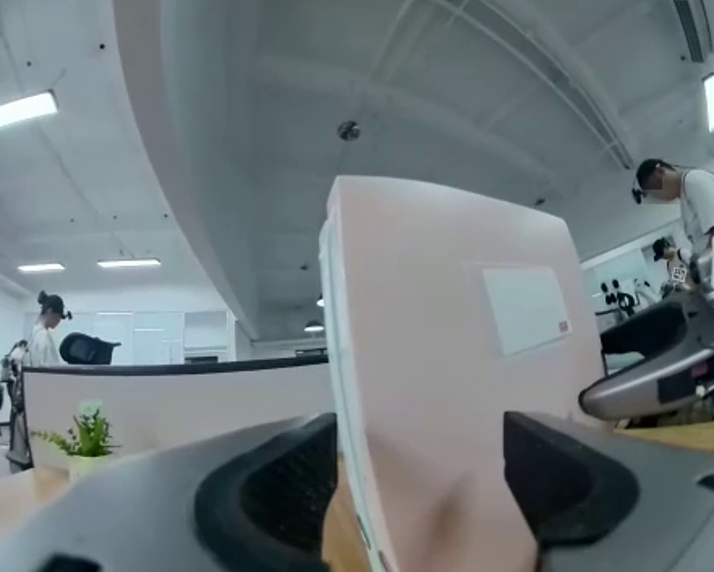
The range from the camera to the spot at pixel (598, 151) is 7.7 feet.
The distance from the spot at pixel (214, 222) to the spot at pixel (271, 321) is 12.2 feet.
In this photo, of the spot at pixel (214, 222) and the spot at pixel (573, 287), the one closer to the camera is the spot at pixel (573, 287).
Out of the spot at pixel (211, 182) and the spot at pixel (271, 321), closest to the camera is the spot at pixel (211, 182).
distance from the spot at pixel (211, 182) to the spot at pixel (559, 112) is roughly 12.7 feet
